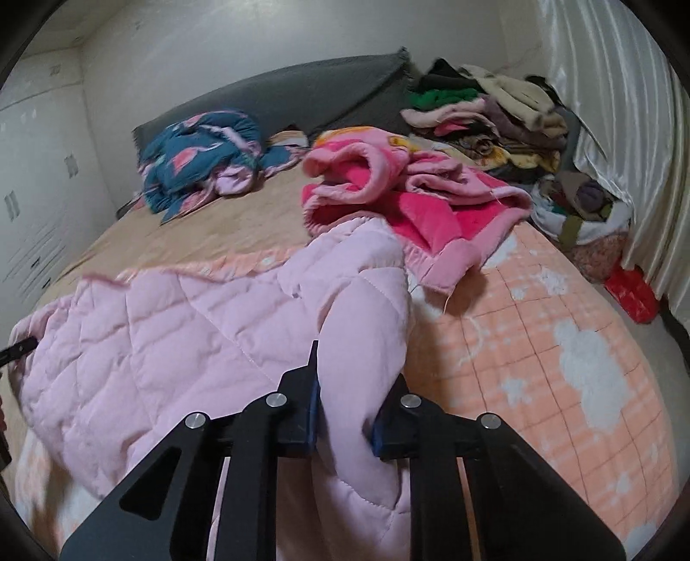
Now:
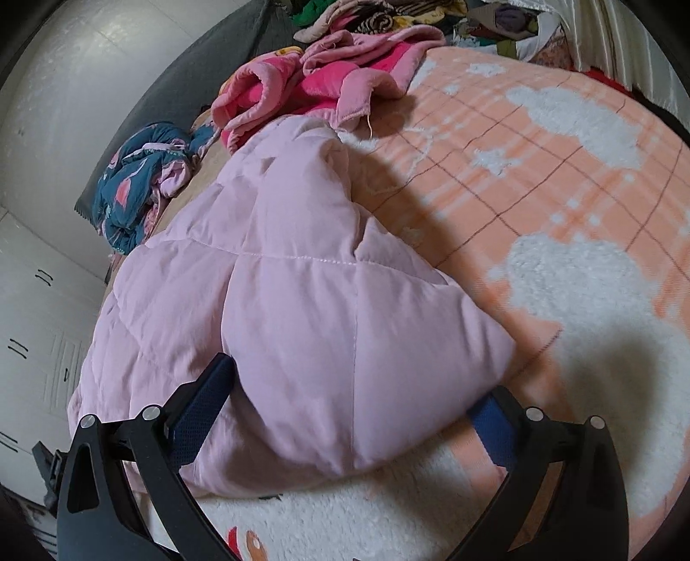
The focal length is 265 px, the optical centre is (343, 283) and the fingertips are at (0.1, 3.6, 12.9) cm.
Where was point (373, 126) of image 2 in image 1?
[447, 304]
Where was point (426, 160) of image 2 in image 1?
[469, 364]
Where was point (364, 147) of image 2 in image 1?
[428, 313]
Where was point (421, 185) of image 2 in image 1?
[456, 387]
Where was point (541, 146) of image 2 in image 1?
[552, 391]
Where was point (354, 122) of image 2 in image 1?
[434, 290]
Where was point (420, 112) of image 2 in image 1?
[484, 304]
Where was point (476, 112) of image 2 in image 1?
[525, 333]
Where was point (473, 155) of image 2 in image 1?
[504, 378]
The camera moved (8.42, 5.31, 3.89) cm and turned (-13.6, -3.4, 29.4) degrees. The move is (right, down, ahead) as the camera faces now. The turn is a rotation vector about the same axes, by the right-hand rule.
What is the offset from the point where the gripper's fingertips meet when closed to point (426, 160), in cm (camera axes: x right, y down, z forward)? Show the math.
In image 1: (469, 364)
Lens distortion: too large to triangulate
Estimated depth: about 20.0 cm
Right of the camera: about 7.0 cm
Down from the camera: about -10.4 cm
From the fingertips = (right, down, depth) - fingertips = (7.0, -10.4, 20.0) - (0.1, 3.6, 12.9) = (6.9, -14.0, 7.1) cm
Between the fingers? no
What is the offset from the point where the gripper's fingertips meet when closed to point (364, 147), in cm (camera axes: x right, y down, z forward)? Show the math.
In image 1: (428, 313)
Lens distortion: large, but it has little effect on this depth
Without the rotation = (428, 313) rotated by (13.6, 3.4, -29.4) degrees = (435, 201)
Disparity in x = 435 - 364 = 71 px
Pixels from centre = 435 - 343 = 92 px
Depth = (focal length * move right - pixels from centre * move ahead) / disparity = (265 * 8.42 - 92 * 3.89) / 71 = (2231.3 - 357.88) / 71 = 1873.42 / 71 = 26.4 cm
Right of the camera: about 2.3 cm
Down from the camera: about -15.0 cm
From the fingertips = (right, down, depth) - fingertips = (2.3, -15.0, 26.4) - (0.1, 3.6, 12.9) = (2.2, -18.6, 13.5) cm
Between the fingers? no
